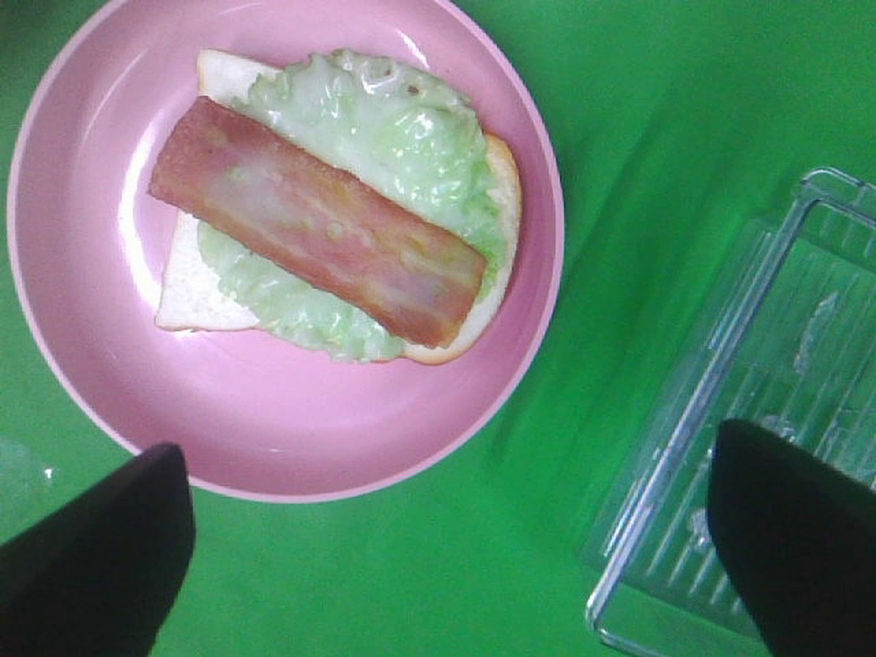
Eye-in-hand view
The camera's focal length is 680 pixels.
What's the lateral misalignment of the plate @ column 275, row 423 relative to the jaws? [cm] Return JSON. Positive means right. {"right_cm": -6.5}
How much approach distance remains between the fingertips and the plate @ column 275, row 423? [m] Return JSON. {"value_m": 0.149}
